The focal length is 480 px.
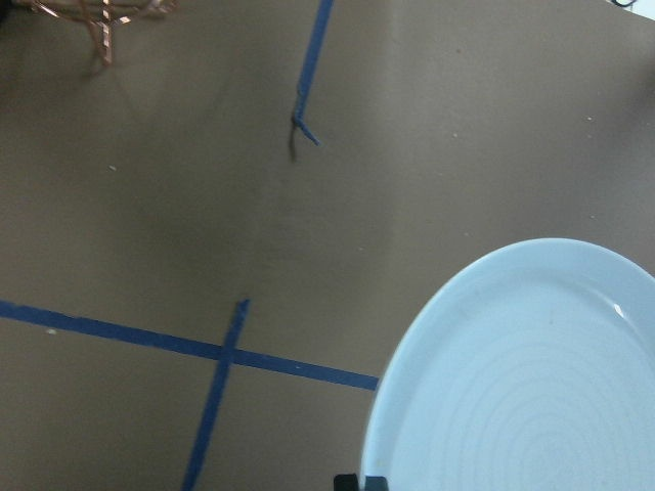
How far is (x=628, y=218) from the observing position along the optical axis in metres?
0.449

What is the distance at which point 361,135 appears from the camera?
0.373m

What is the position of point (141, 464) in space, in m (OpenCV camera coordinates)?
(-0.120, 0.140, 0.307)

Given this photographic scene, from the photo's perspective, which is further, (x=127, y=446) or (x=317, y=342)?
(x=317, y=342)

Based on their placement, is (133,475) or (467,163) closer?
(133,475)

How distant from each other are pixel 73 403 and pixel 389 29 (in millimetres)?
359

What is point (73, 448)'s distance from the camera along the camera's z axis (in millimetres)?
296

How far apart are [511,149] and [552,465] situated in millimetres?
292

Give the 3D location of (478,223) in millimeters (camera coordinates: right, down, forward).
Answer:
(126, -21, 399)

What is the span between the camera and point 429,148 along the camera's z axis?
39.1 centimetres

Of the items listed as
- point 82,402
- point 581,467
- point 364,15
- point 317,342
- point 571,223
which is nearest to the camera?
point 581,467

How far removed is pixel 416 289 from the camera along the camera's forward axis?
14.82 inches

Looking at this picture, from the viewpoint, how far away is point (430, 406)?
182 mm

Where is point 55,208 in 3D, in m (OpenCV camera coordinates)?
(-0.175, -0.026, 0.305)

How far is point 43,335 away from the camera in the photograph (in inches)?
11.67

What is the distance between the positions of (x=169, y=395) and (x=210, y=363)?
33 millimetres

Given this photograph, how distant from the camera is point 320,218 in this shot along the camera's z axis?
35.8 centimetres

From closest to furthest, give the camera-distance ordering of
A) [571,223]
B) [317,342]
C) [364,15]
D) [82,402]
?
[82,402] → [317,342] → [364,15] → [571,223]

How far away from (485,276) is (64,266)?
0.845 feet

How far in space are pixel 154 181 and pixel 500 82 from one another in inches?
11.94

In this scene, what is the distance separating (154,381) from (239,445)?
7.4 centimetres

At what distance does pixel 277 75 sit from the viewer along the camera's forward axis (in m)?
0.357
